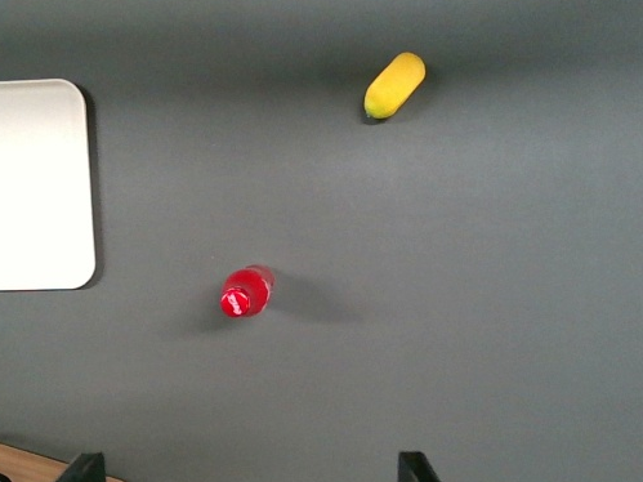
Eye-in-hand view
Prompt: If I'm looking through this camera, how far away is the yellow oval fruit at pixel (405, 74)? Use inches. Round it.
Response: 22

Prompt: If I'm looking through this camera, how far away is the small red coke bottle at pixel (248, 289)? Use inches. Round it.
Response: 19

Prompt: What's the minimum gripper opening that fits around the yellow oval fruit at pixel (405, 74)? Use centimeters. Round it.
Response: 4

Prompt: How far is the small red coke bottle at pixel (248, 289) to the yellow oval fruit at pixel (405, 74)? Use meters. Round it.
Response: 0.32

